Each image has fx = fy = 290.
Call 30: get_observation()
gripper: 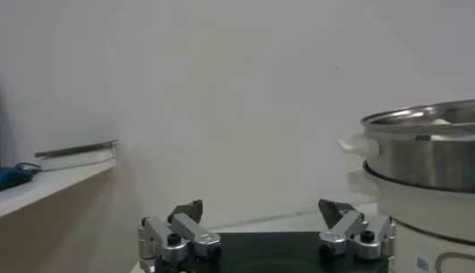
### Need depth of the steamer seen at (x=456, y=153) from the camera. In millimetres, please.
Around 291 mm.

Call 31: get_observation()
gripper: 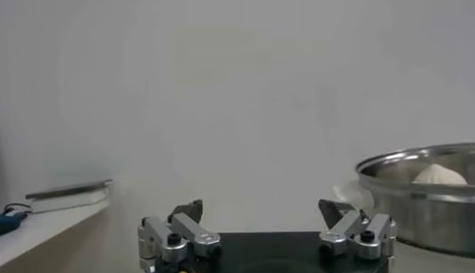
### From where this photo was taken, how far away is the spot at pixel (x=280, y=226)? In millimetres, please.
Around 670 mm.

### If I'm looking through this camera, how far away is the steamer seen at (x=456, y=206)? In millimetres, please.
Around 278 mm.

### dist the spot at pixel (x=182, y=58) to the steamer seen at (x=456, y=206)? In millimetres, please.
Around 563 mm.

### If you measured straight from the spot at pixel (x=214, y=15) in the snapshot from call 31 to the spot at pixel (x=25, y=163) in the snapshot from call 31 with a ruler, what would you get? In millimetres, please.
Around 542 mm.

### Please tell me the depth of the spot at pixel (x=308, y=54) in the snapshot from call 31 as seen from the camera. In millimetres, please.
Around 649 mm.

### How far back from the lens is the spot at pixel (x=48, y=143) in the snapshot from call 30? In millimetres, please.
Around 679 mm.

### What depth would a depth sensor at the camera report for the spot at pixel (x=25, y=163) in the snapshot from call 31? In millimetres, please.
Around 670 mm.

